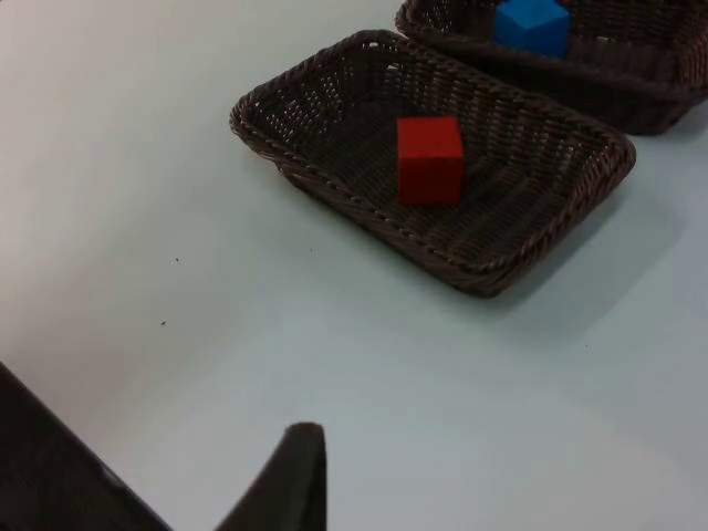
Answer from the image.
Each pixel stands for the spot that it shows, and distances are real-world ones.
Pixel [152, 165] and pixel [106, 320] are 181 mm apart.
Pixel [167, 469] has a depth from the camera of 424 mm.
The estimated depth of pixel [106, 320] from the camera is 506 mm.
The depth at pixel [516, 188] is 556 mm.
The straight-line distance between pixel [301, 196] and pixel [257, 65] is 219 mm.
